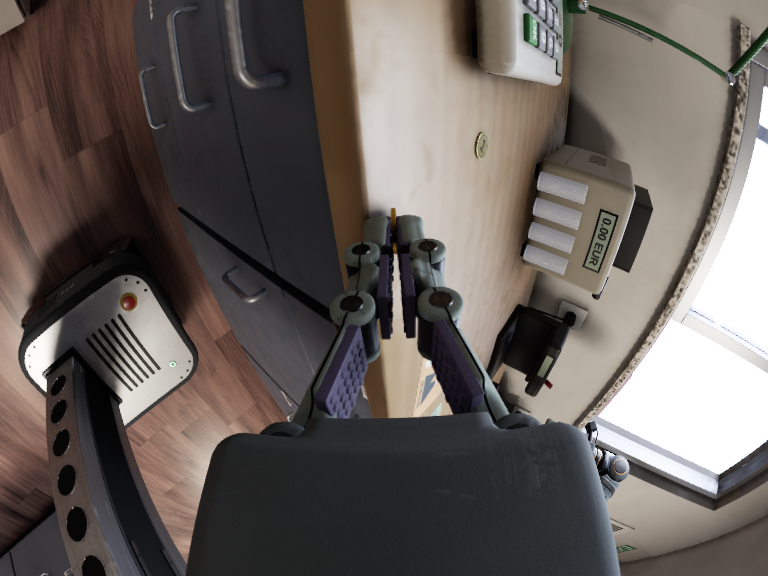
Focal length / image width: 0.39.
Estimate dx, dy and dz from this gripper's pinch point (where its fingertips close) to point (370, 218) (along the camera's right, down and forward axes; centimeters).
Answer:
(-1.2, -1.8, 0.5)

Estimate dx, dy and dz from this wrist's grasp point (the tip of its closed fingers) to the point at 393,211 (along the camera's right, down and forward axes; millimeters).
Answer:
(-1, -21, 6)

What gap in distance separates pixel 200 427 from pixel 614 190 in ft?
5.16

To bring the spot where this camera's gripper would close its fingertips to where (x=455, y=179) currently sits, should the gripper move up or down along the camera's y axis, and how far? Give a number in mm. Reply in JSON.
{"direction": "up", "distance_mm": 62}

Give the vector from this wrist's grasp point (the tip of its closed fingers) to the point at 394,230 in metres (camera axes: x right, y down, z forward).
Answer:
(0.000, -0.011, 0.003)

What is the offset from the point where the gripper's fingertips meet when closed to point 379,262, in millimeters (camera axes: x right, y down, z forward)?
(-7, 6, -24)

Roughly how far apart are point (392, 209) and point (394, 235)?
15 mm

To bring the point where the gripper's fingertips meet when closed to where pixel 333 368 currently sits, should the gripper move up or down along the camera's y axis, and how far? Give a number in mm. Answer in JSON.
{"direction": "down", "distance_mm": 38}

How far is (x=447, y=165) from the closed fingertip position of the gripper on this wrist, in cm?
9.0

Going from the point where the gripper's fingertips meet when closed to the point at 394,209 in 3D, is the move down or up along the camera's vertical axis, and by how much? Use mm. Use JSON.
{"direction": "up", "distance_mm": 23}

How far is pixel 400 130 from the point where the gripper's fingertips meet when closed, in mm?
65

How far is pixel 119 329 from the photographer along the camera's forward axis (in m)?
0.53

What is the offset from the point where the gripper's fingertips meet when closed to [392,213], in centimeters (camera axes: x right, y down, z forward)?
(-0.1, -2.0, 0.5)

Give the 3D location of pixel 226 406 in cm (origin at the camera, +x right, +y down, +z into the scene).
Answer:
(-72.2, 54.3, 118.2)

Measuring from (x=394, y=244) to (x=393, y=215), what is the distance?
0.046 feet

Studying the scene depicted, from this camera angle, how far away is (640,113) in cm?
36.0

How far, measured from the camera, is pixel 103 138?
486 millimetres

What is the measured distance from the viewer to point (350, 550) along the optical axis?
0.03m

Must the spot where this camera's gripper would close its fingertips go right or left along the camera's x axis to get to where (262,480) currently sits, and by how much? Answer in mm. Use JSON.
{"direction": "left", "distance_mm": 26}

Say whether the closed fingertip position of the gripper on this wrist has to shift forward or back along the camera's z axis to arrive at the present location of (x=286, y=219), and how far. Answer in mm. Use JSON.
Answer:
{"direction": "forward", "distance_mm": 118}
